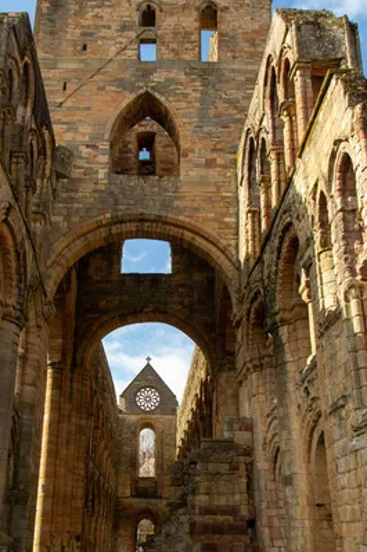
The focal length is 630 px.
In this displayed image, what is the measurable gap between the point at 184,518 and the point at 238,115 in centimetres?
978

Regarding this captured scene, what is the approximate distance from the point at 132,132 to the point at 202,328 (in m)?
6.29

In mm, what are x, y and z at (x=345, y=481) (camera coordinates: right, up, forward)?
(1812, -2305, 7095)

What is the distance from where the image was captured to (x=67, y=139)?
15.6 metres

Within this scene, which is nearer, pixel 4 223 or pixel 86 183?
pixel 4 223

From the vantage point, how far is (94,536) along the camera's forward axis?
23931 millimetres

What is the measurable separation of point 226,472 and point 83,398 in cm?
705

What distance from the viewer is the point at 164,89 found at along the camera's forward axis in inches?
650

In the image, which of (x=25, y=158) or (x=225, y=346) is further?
(x=225, y=346)

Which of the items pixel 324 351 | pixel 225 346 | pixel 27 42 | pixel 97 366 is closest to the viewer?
pixel 324 351

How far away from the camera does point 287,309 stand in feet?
34.8

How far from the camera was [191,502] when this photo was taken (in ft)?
39.6

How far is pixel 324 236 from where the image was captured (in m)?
8.40

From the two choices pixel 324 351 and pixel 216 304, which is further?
pixel 216 304

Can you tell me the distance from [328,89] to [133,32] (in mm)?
10784

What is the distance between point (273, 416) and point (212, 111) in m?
8.19

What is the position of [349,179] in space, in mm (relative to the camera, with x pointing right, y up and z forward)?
(1997, 1154, 7802)

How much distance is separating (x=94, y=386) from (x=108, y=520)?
11059mm

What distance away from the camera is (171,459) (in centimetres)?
3571

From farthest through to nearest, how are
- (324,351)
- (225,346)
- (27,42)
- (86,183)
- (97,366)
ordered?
(97,366), (225,346), (86,183), (27,42), (324,351)

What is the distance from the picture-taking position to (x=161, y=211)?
1496 centimetres

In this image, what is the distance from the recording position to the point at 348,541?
22.6ft

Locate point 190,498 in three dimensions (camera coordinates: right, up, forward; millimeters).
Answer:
(135, -4305, 12097)
